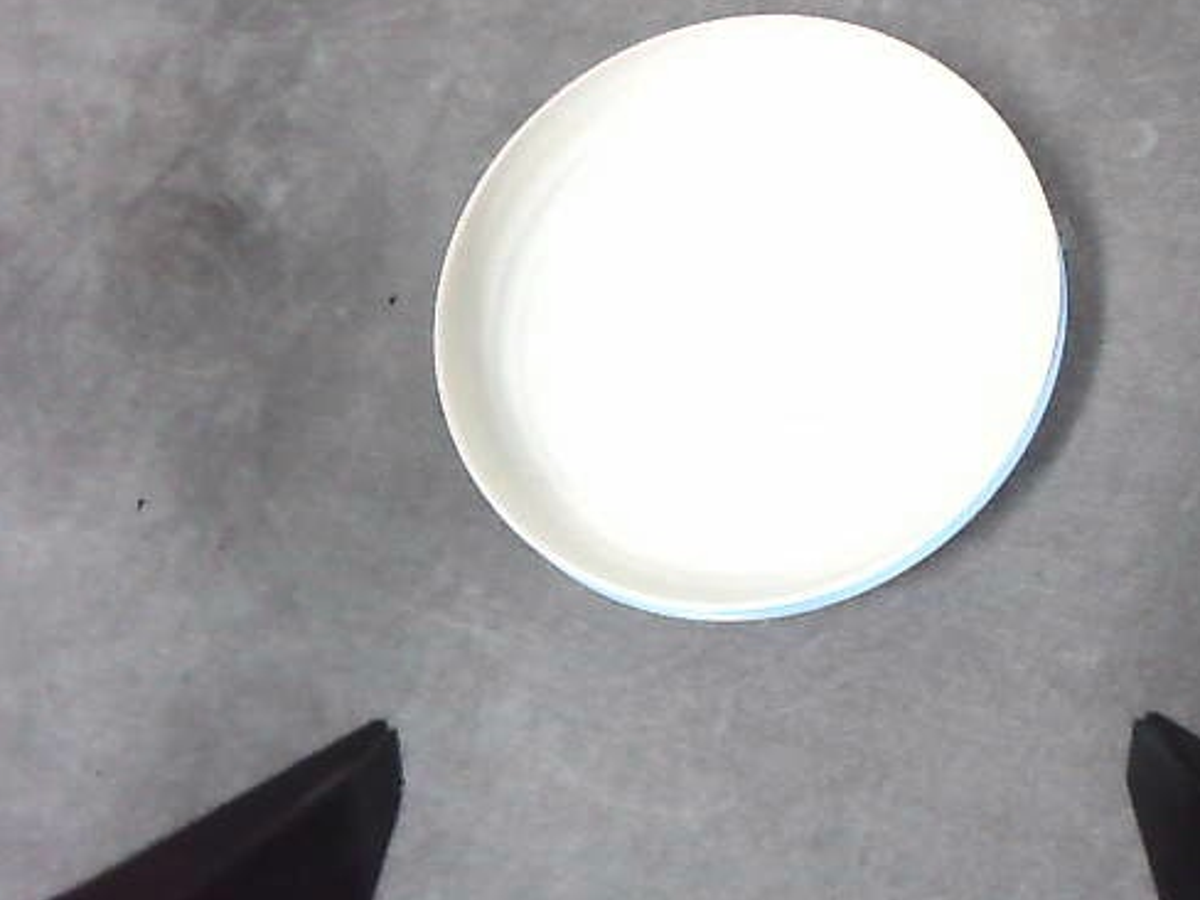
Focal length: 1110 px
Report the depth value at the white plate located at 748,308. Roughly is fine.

About 38cm.

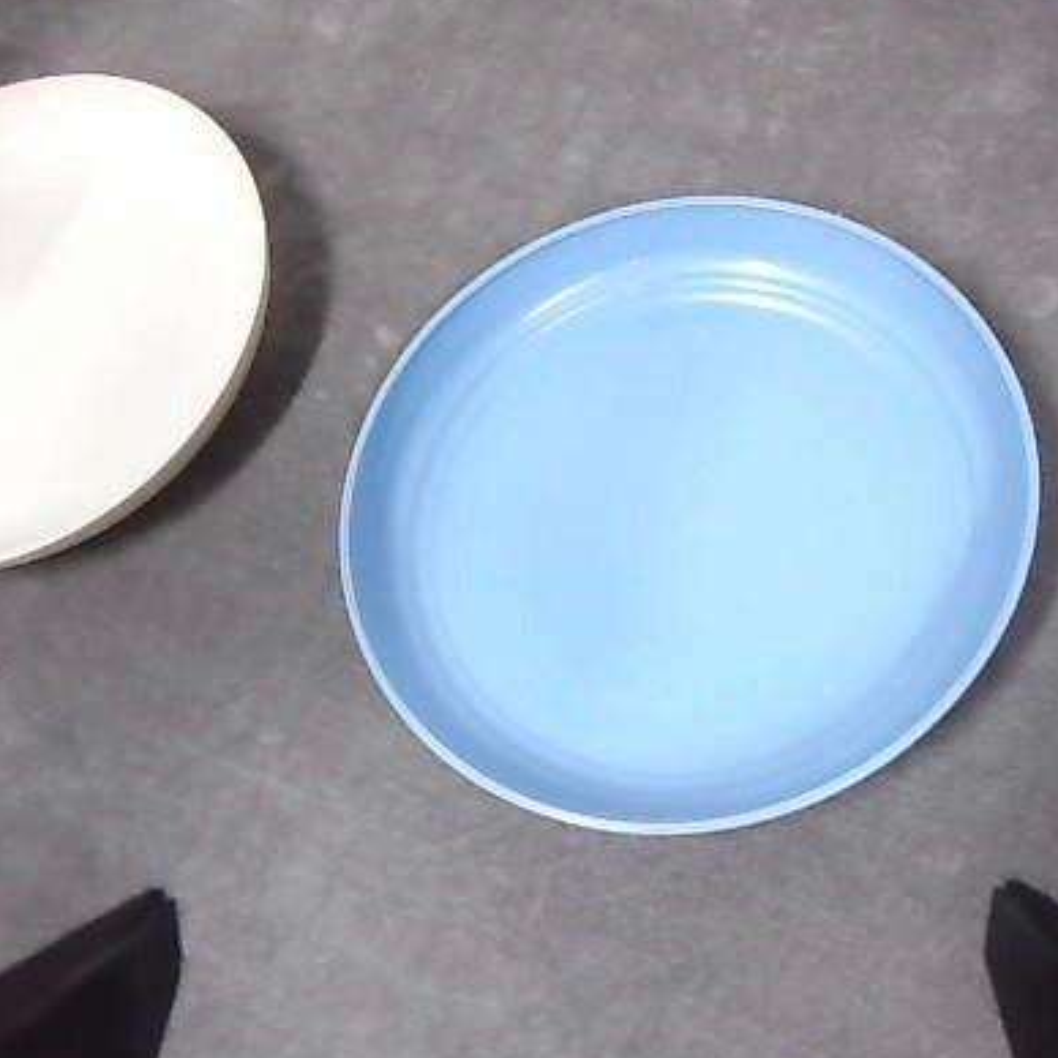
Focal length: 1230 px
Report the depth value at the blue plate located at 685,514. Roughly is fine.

About 37cm.

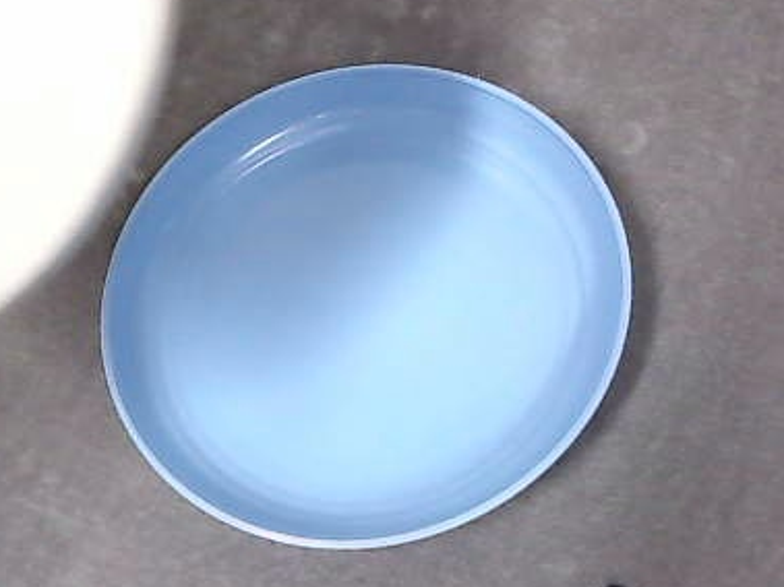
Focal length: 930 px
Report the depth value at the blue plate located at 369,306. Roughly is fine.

About 37cm.

